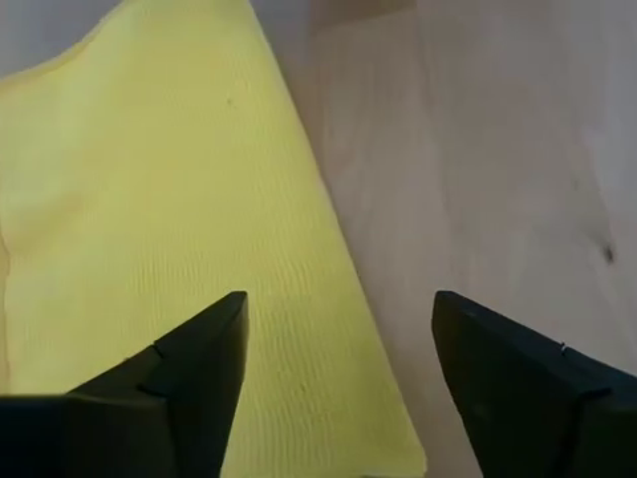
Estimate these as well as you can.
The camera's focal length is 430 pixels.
How far away does the surface at (190, 221) sit from the point where this was shot (centimeters)? Return JSON.
Answer: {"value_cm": 16.8}
Which is the closer of the two, the surface at (72, 72) or the surface at (260, 412)? Return JSON.
Answer: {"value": "surface at (260, 412)"}
For this image, determine the depth of the surface at (417, 426). I need it in centimeters. Return JSON.
Answer: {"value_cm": 13.3}
At what distance from the camera does the surface at (370, 114) appear (centimeters)? Return JSON.
Answer: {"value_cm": 17.0}
distance from camera to the surface at (552, 422) (centimeters)? Return JSON.
Answer: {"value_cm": 6.2}
How far is the surface at (522, 84) from where the picture was taken (centimeters)? Return JSON.
Answer: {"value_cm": 16.1}
